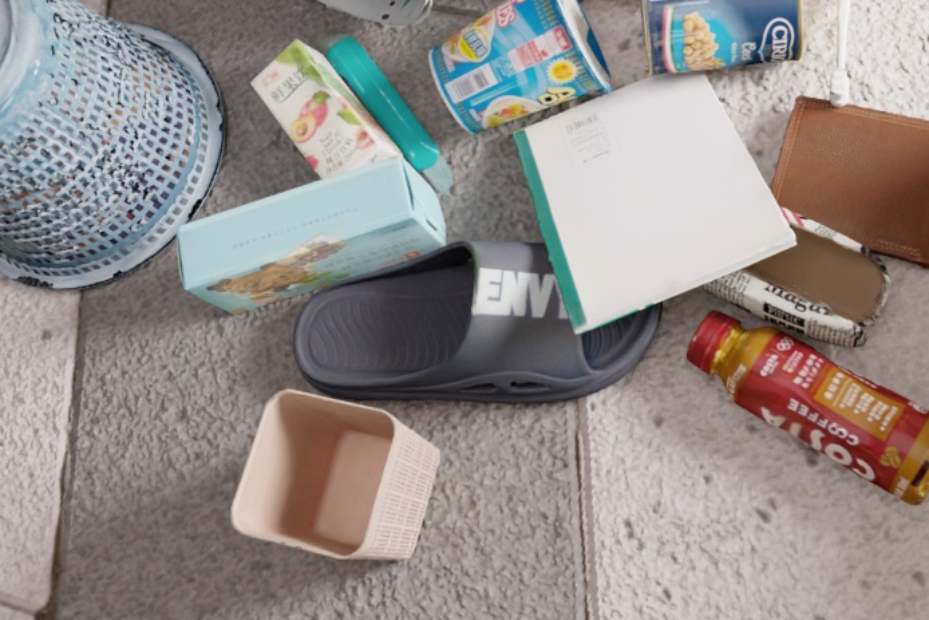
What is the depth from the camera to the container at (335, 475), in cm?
79.2
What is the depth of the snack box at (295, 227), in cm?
87.6
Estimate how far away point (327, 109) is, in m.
0.901
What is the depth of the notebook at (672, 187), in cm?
83.3
